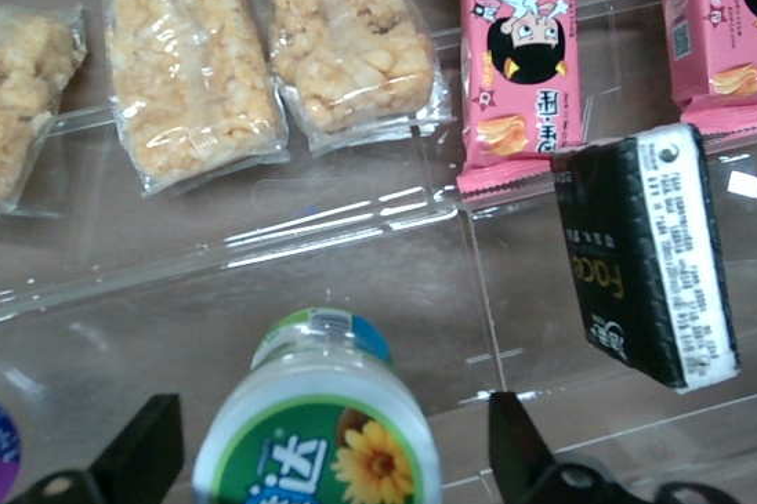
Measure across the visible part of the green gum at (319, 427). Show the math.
Physical size: about 4.8 cm
Edges: (210, 427), (428, 427)
Size in pixels = 428 - 210 = 218 px
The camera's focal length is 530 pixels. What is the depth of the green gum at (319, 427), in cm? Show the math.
Depth = focal length * physical size / size in pixels = 530 * 4.8 / 218 = 11.7 cm
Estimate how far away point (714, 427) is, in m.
0.286
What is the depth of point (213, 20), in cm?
24.2
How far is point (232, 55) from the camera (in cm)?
23.4
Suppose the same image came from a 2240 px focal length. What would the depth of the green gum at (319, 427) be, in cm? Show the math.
Depth = focal length * physical size / size in pixels = 2240 * 4.8 / 218 = 49.3 cm
